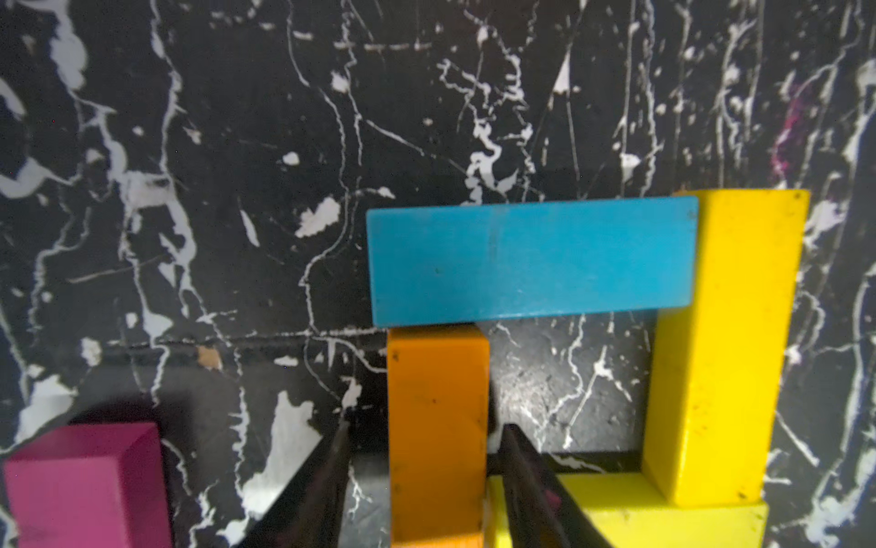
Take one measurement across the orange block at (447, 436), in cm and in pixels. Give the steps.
Real size ≈ 2.8 cm
Opposite edges: (388, 436), (487, 436)
Size in pixels = 487 − 388 = 99 px
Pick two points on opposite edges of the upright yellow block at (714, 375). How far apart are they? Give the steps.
Real size ≈ 8.9 cm
Opposite edges: (695, 508), (743, 189)
Size in pixels = √((743 − 695)² + (508 − 189)²) = 323 px
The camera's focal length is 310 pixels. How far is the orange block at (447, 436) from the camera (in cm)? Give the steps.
Distance = focal length × real size / size in pixels = 310 × 2.8 / 99 = 8.8 cm
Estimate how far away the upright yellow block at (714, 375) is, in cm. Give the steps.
Distance = focal length × real size / size in pixels = 310 × 8.9 / 323 = 8.5 cm
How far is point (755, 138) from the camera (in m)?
0.095
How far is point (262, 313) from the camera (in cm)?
9.2
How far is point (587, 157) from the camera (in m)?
0.093
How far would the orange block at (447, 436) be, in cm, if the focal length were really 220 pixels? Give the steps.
Distance = focal length × real size / size in pixels = 220 × 2.8 / 99 = 6.2 cm
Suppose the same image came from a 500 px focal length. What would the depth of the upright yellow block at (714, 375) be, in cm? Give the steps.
Distance = focal length × real size / size in pixels = 500 × 8.9 / 323 = 13.8 cm
